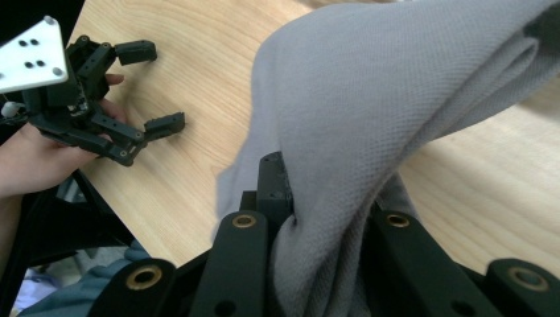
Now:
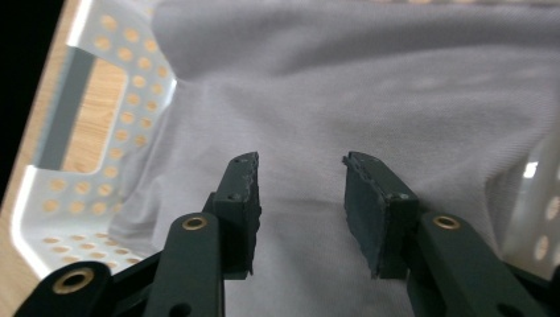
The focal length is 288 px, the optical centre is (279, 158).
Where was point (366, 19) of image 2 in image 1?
out of view
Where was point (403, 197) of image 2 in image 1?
on the gripper
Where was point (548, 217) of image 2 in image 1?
out of view
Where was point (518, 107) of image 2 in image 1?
out of view
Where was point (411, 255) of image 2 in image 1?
on the gripper
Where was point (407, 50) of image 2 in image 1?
out of view
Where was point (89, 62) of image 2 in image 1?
out of view
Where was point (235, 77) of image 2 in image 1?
out of view
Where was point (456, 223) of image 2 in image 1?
on the gripper
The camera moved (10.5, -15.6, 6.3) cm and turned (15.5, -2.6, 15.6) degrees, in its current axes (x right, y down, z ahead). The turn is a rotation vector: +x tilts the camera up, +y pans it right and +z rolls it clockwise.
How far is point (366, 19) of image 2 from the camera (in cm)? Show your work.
Same point in image 1: out of view, so can't triangulate
Estimated depth: about 16.0 cm
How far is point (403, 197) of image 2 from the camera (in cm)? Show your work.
Same point in image 1: it moves with the camera, so can't triangulate
Estimated depth: about 7.1 cm
